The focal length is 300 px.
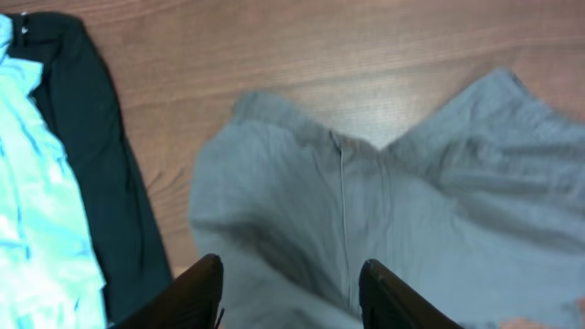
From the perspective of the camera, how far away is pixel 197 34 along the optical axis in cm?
38.5

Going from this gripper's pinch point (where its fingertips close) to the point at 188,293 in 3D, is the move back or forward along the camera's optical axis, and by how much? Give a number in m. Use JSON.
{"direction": "back", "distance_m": 0.028}

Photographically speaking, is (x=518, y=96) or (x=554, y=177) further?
(x=518, y=96)

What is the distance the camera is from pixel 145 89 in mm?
390

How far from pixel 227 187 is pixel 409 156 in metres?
0.217

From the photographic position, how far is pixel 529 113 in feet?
1.057

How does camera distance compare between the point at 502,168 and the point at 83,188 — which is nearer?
the point at 502,168

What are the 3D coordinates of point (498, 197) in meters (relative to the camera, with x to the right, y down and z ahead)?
(0.206, 0.032, 0.295)

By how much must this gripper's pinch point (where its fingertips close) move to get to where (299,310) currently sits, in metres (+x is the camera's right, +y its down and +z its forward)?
(0.007, 0.116, 0.211)

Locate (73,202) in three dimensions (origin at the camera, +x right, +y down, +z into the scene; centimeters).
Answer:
(-27.6, 4.6, 36.9)

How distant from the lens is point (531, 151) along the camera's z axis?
31.9 cm

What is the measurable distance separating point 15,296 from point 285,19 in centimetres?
47.4

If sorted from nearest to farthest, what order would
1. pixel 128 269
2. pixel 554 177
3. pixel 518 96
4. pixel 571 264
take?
pixel 571 264, pixel 554 177, pixel 518 96, pixel 128 269

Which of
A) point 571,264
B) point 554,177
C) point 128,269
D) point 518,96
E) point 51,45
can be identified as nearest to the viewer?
point 571,264

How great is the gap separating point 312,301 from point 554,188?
10.57 inches

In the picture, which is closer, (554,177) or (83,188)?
(554,177)

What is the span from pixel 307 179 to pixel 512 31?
299 mm

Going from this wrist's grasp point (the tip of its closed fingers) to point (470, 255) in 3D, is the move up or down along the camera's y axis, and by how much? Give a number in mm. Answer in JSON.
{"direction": "down", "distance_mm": 44}

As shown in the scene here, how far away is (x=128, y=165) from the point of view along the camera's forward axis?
381 mm

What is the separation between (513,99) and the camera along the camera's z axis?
1.074 feet

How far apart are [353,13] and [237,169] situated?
0.784 ft

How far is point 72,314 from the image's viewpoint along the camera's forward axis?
1.158 feet

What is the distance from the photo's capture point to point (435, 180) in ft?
1.069

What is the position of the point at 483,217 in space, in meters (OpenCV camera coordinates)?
(0.175, 0.048, 0.271)

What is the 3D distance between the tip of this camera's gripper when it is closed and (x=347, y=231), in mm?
202

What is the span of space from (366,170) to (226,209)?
17.0cm

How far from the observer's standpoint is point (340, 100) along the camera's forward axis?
363 millimetres
